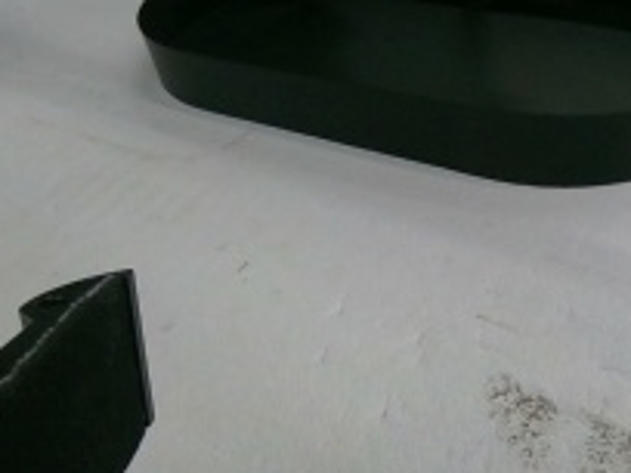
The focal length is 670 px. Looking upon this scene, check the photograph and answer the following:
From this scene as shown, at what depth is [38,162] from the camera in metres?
0.317

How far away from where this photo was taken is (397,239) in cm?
22.9

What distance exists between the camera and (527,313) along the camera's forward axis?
0.193 meters

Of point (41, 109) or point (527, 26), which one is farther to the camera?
point (41, 109)

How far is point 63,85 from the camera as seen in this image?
37.6cm

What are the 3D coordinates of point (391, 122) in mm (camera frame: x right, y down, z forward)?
(30, -43, 258)

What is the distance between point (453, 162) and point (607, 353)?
10.0 centimetres

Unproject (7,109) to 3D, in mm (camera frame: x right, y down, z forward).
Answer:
(-155, -64, 364)

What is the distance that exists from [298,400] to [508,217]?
97mm

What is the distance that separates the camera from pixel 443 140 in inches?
9.73

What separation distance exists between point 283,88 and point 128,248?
0.090 metres

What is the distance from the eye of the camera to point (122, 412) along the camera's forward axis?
9.0 centimetres

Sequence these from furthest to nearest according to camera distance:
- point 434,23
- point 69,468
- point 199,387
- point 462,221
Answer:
point 434,23 > point 462,221 > point 199,387 > point 69,468

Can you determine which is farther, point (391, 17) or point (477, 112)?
point (391, 17)

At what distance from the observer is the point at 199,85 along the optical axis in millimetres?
315

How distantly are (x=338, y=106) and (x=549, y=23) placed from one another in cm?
13.5

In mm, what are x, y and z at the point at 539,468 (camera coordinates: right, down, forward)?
(54, 56, 155)

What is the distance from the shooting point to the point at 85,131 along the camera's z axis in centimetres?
33.1

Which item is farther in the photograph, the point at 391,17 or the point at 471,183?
the point at 391,17

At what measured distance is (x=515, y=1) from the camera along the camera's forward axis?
0.352 metres

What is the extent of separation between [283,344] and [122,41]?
0.884ft

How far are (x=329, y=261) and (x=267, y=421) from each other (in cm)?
6.4

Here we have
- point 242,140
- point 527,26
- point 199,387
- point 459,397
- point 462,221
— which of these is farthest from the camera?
point 527,26
